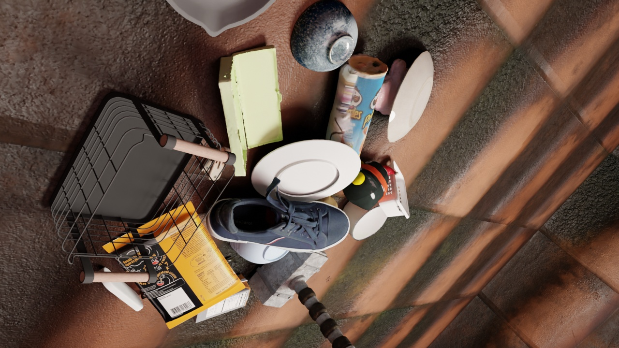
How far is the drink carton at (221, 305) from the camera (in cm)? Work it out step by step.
Edge pixels: (195, 322), (243, 276)
Actual size across the line of sight ~ 14.8 cm
Size in the image = sqrt((243 - 195)**2 + (322 - 276)**2) = 66 px
Focal length ~ 440 px
Depth = focal length * actual size / size in the image = 440 * 14.8 / 66 = 98.7 cm
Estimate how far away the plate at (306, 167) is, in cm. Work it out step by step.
Edge pixels: (252, 170), (359, 170)
Actual size across the line of sight ~ 20.3 cm
Size in the image = 359 - 252 = 107 px
Depth = focal length * actual size / size in the image = 440 * 20.3 / 107 = 83.5 cm
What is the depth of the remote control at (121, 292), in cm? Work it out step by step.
Edge pixels: (100, 271), (143, 306)
Actual size across the line of sight ~ 9.9 cm
Size in the image = sqrt((143 - 100)**2 + (306 - 271)**2) = 55 px
Depth = focal length * actual size / size in the image = 440 * 9.9 / 55 = 79.2 cm
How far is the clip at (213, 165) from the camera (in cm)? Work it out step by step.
Edge pixels: (225, 147), (211, 180)
Actual size across the line of sight ~ 5.9 cm
Size in the image = sqrt((225 - 211)**2 + (180 - 147)**2) = 36 px
Depth = focal length * actual size / size in the image = 440 * 5.9 / 36 = 72.1 cm
